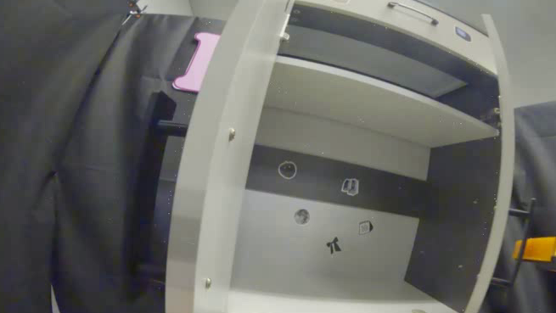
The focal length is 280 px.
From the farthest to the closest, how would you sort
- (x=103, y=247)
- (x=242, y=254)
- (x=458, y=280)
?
(x=103, y=247), (x=242, y=254), (x=458, y=280)

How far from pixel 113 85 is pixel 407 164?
1076mm

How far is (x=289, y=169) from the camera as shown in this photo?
693 mm

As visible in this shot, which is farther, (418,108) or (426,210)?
(426,210)

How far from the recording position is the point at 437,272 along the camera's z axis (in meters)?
0.540

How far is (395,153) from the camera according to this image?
74.3 cm

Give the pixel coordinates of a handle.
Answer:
(412,8)

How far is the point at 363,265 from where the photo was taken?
662 millimetres

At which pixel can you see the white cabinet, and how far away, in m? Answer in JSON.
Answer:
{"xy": [340, 306], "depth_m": 0.434}

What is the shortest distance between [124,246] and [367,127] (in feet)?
2.887

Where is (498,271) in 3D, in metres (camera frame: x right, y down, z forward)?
(0.934, 0.483, 0.758)

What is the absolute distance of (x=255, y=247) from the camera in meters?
0.642

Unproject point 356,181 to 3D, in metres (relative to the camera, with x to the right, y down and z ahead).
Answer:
(0.210, 0.071, 0.708)

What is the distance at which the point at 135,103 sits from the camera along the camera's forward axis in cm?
90.5

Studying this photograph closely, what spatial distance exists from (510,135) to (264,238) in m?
0.650

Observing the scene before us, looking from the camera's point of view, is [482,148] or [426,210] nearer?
[482,148]

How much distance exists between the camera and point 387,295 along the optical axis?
1.707 feet

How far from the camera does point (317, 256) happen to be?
0.653 metres

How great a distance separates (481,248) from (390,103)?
0.402 meters
